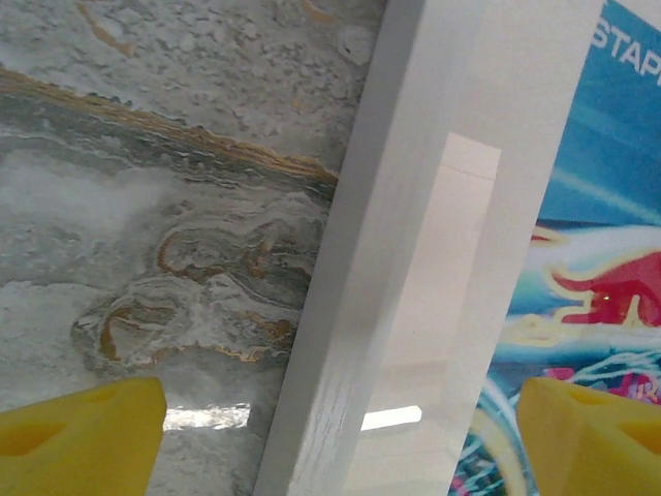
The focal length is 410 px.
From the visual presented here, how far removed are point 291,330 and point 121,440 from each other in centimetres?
5.5

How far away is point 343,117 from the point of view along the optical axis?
0.116 metres

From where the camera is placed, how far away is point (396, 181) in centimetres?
10.7

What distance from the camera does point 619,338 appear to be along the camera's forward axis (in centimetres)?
17.0

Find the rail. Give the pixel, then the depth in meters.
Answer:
[357, 310], 0.110 meters

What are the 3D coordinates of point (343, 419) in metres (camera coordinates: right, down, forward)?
(0.002, 0.048, 0.115)

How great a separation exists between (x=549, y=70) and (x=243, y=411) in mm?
143

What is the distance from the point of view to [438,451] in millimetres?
142

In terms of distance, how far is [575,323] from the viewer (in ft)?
0.521

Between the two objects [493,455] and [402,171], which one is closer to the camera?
[402,171]

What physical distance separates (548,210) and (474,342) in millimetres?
55

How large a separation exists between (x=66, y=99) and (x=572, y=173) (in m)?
0.157

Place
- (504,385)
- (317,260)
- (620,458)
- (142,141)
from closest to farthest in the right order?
1. (620,458)
2. (142,141)
3. (317,260)
4. (504,385)

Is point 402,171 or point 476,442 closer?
point 402,171

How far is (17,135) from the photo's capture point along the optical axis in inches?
3.56

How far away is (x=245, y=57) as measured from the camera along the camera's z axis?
0.341 feet

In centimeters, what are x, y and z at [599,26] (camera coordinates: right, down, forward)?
(9.1, -7.6, 13.8)

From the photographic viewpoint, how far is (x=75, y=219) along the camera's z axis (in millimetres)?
97
